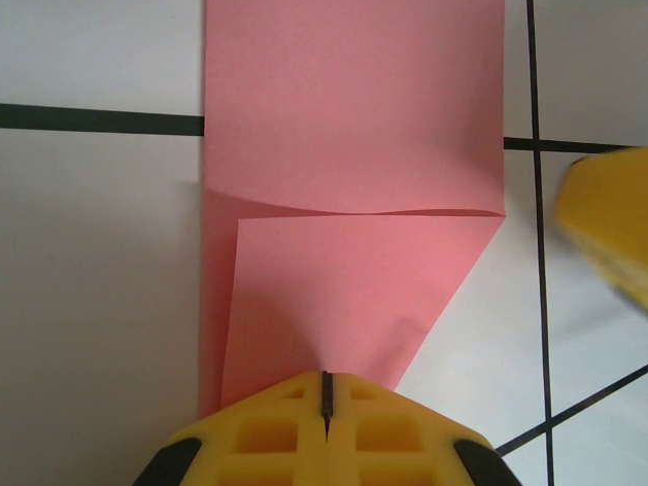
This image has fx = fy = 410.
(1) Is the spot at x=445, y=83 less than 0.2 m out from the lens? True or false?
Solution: true
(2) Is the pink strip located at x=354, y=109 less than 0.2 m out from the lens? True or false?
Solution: true
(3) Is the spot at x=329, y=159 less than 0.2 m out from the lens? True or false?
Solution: true
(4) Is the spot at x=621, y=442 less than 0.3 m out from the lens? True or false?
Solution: true
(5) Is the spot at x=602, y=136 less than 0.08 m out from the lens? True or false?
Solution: false
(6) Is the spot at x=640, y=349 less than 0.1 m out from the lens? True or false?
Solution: false
